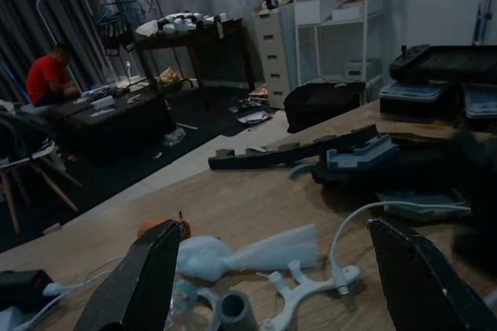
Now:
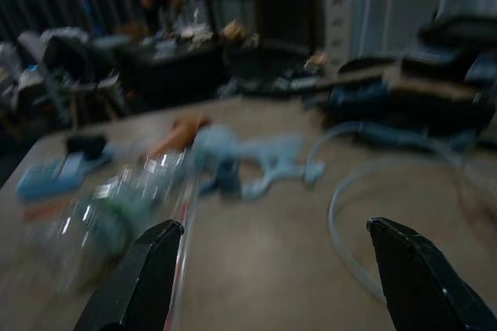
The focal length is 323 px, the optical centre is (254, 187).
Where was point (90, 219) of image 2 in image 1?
out of view
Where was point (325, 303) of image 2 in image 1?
out of view
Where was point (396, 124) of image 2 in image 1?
[421, 190]
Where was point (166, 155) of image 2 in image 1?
hidden
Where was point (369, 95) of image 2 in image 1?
[375, 156]
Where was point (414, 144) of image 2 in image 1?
[454, 214]
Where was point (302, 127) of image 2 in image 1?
[301, 205]
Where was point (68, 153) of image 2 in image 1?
out of view
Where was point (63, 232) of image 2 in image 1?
out of view
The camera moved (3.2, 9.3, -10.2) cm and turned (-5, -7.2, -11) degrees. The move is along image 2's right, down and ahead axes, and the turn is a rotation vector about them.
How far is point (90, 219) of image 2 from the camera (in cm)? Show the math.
Same point in image 1: out of view, so can't triangulate
Depth by eye ≈ 27.3 cm
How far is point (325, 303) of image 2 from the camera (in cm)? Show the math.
Same point in image 1: out of view, so can't triangulate
Depth by eye ≈ 24.0 cm
